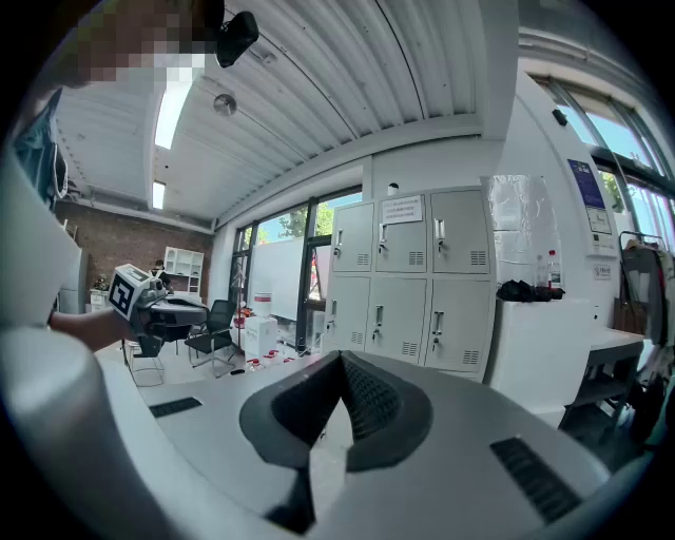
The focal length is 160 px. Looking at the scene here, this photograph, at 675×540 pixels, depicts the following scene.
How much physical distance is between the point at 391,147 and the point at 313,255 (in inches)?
66.33

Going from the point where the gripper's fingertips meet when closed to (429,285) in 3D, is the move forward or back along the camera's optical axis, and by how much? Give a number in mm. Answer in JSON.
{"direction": "forward", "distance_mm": 616}

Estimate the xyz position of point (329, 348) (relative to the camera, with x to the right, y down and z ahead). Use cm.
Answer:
(-6.9, 51.1, 97.5)

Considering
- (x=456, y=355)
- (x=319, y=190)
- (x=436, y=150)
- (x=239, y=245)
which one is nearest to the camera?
(x=456, y=355)

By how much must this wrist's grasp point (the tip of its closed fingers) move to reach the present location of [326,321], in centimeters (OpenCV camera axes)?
(-8.4, 28.2, 90.8)

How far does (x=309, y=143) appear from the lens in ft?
5.481

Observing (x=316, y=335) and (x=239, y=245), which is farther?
(x=239, y=245)

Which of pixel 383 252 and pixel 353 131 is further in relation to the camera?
pixel 353 131

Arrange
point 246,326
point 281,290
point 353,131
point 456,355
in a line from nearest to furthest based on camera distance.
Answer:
point 456,355 < point 353,131 < point 246,326 < point 281,290

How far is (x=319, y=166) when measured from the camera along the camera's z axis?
5.997ft

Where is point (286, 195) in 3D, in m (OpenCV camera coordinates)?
(-0.843, -1.170, 2.288)

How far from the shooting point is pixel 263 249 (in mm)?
3007

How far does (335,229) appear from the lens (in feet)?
3.523

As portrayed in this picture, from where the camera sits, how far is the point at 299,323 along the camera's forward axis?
213.0 centimetres

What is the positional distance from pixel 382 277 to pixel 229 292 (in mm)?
4149

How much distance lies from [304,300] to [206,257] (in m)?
3.860

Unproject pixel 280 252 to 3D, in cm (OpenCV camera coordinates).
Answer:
(-105.5, -31.1, 267.9)

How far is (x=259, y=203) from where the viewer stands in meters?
2.706

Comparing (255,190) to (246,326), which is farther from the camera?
(255,190)

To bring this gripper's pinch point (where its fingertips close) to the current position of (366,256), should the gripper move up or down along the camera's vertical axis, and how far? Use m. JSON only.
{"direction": "up", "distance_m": 0.133}

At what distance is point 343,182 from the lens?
1.957m

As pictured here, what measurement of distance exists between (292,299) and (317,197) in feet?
5.322

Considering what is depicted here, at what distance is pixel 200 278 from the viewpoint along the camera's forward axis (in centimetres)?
365.9

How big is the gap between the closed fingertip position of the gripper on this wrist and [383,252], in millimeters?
822

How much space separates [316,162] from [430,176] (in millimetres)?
1416

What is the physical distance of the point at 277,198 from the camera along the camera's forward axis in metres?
2.391

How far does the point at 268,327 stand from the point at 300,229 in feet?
5.136
